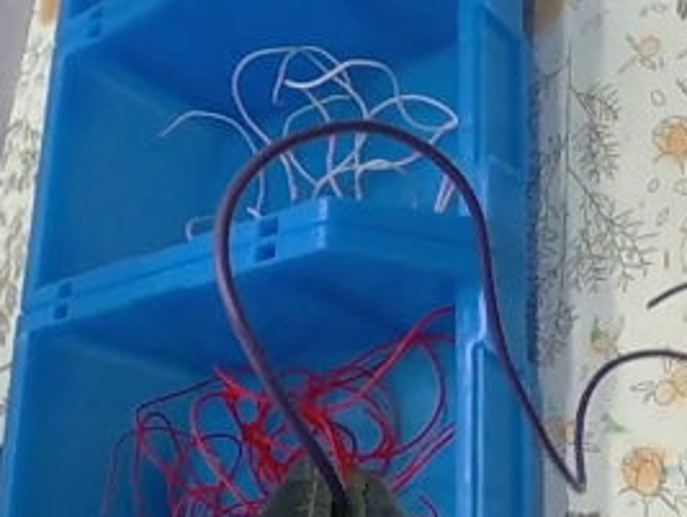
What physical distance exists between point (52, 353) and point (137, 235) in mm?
91

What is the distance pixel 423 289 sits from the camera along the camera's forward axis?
1.358 feet

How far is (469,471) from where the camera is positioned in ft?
1.228

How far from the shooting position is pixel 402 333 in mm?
471

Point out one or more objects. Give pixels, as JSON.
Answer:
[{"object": "purple cable", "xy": [361, 127]}]

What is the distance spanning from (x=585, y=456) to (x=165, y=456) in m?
0.232

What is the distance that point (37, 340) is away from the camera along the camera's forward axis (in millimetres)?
493

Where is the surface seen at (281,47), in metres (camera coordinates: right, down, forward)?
(-0.031, -0.106, 0.529)

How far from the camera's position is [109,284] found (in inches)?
18.15

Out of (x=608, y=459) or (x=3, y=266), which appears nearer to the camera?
(x=608, y=459)

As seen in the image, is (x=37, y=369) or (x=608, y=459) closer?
(x=608, y=459)

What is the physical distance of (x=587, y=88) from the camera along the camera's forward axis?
46.4 centimetres

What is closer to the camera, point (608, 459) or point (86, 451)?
point (608, 459)

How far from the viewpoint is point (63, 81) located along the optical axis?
54.5cm

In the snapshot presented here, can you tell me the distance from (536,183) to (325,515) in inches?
14.41

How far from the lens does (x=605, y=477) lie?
15.74 inches

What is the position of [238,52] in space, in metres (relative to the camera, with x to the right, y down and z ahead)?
(-0.054, -0.105, 0.538)

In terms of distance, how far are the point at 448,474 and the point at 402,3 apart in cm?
22.2
